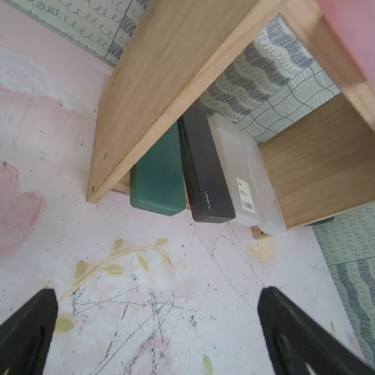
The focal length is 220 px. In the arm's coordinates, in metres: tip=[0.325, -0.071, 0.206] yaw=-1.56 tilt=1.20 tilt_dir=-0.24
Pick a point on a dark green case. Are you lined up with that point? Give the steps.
Dark green case: at (157, 177)
Going straight down, the gripper lands at: (58, 331)
Offset right in the image ≈ 0.056 m
Offset up in the image ≈ 0.145 m
Image right, in the arm's axes = (cos(yaw), sin(yaw)) = (cos(-1.56), sin(-1.56)) = (0.011, -1.000)
Image up, in the arm's axes = (-sin(yaw), cos(yaw)) = (1.000, 0.011)
Move = offset right × image right + offset up × image up = 0.056 × (0.011, -1.000) + 0.145 × (1.000, 0.011) = (0.146, -0.054) m
Goal = tip + move = (0.325, -0.071) + (0.146, -0.054) = (0.471, -0.125) m
Length of the move = √(0.146² + (-0.054)²) = 0.156 m
Lined up (within 0.02 m)? 0.156 ≥ 0.02, so no
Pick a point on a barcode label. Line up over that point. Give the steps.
Barcode label: at (246, 198)
Going straight down, the gripper lands at: (58, 331)
Offset right in the image ≈ 0.237 m
Offset up in the image ≈ 0.180 m
Image right, in the arm's axes = (cos(yaw), sin(yaw)) = (cos(-1.56), sin(-1.56)) = (0.011, -1.000)
Image up, in the arm's axes = (-sin(yaw), cos(yaw)) = (1.000, 0.011)
Move = offset right × image right + offset up × image up = 0.237 × (0.011, -1.000) + 0.180 × (1.000, 0.011) = (0.183, -0.235) m
Goal = tip + move = (0.325, -0.071) + (0.183, -0.235) = (0.508, -0.306) m
Length of the move = √(0.183² + (-0.235)²) = 0.298 m
Lined up already (within 0.02 m)? 0.298 ≥ 0.02, so no
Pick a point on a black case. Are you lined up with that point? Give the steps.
Black case: at (207, 177)
Going straight down, the gripper lands at: (58, 331)
Offset right in the image ≈ 0.144 m
Offset up in the image ≈ 0.181 m
Image right, in the arm's axes = (cos(yaw), sin(yaw)) = (cos(-1.56), sin(-1.56)) = (0.011, -1.000)
Image up, in the arm's axes = (-sin(yaw), cos(yaw)) = (1.000, 0.011)
Move = offset right × image right + offset up × image up = 0.144 × (0.011, -1.000) + 0.181 × (1.000, 0.011) = (0.183, -0.142) m
Goal = tip + move = (0.325, -0.071) + (0.183, -0.142) = (0.508, -0.213) m
Length of the move = √(0.183² + (-0.142)²) = 0.232 m
Lined up (within 0.02 m)? 0.232 ≥ 0.02, so no
